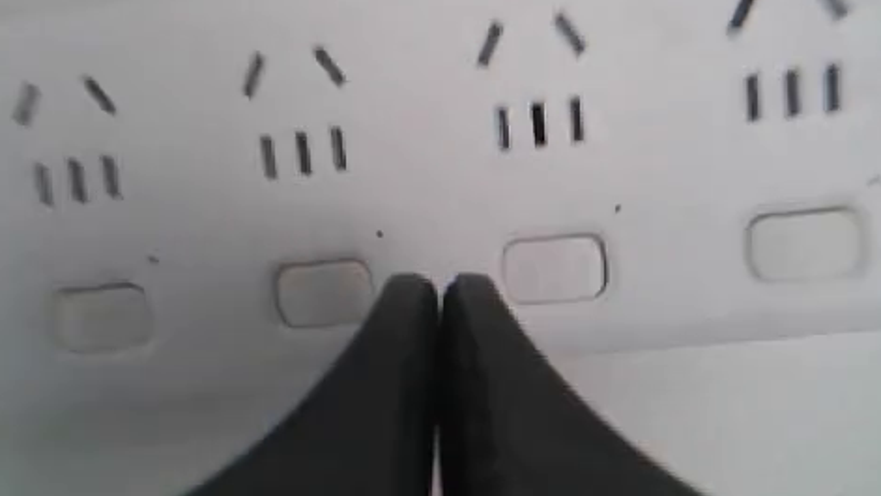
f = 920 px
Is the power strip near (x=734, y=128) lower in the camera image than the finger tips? no
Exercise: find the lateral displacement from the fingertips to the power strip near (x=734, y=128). 5.3 centimetres right
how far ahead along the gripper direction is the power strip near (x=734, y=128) approx. 5.2 centimetres
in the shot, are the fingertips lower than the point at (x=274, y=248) yes
